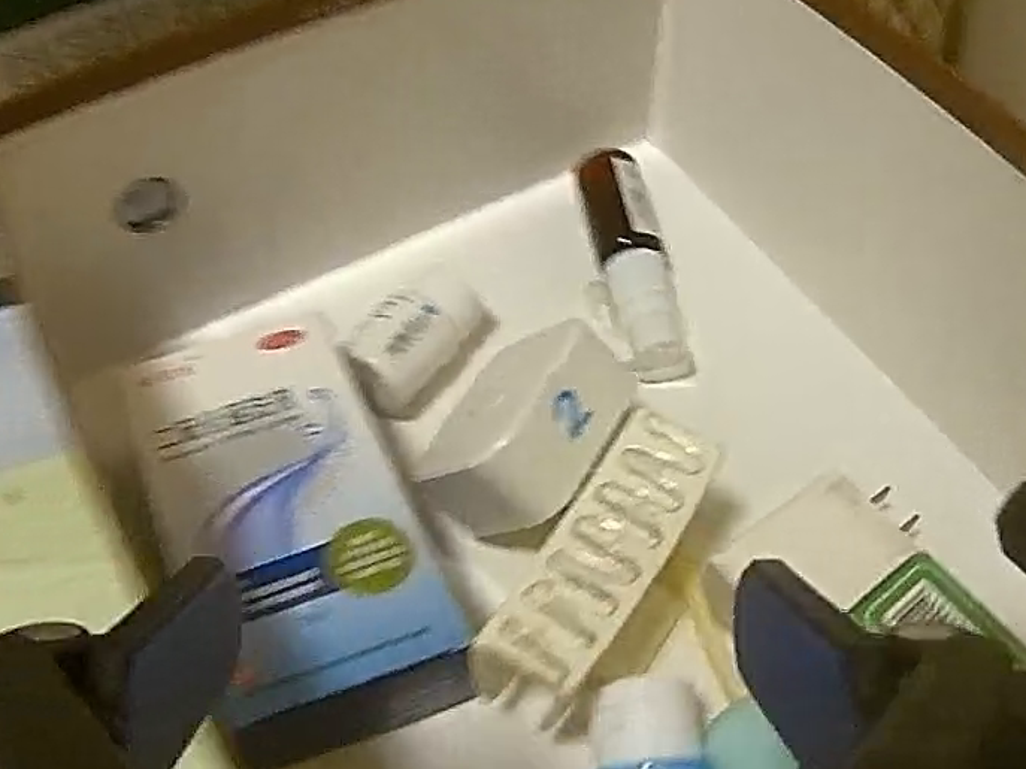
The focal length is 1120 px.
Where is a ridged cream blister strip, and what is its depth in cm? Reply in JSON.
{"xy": [604, 556], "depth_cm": 27.4}
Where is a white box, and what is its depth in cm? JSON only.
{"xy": [834, 193], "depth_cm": 35.3}
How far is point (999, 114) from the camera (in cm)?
28.3
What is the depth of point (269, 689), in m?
0.249
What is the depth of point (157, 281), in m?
0.348
